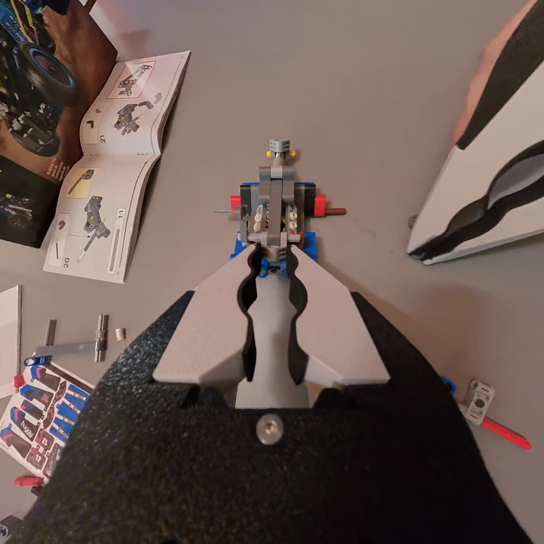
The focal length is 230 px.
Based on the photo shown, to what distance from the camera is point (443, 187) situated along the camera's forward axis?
4.81 inches

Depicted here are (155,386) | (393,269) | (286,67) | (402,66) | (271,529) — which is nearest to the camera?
(271,529)

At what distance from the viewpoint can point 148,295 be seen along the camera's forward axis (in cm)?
20.1

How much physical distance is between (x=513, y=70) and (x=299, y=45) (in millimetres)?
210

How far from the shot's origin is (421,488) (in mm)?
42

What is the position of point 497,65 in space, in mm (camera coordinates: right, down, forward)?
(90, -83, 91)

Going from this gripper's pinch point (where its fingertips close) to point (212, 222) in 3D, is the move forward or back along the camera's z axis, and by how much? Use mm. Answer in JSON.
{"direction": "forward", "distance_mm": 50}

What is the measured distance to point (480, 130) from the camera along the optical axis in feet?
0.337

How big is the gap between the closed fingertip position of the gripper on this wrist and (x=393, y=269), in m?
0.087

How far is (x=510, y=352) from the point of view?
135 mm

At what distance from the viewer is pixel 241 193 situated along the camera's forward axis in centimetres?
17.0

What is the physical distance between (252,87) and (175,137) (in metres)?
0.092

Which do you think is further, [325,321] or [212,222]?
[212,222]

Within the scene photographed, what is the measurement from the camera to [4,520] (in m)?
0.178

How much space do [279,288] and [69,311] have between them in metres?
0.202

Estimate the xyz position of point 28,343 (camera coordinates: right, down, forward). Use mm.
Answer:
(-233, 68, 218)

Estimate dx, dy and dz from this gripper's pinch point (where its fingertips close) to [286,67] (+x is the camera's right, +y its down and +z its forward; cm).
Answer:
(1.4, -18.6, 7.1)

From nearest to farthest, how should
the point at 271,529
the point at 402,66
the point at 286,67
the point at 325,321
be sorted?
the point at 271,529
the point at 325,321
the point at 402,66
the point at 286,67

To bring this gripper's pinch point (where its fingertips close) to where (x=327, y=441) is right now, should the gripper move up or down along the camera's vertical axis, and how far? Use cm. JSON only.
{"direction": "down", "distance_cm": 5.0}

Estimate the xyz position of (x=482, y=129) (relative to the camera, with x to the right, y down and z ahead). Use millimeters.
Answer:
(94, -64, 102)

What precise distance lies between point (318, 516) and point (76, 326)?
25.4cm

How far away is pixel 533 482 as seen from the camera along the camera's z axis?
12.1 centimetres

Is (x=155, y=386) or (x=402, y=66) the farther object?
(x=402, y=66)

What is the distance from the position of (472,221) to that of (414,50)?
0.163m

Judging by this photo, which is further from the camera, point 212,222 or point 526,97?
point 212,222

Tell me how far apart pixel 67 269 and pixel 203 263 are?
14.7 centimetres

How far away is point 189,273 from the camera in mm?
197
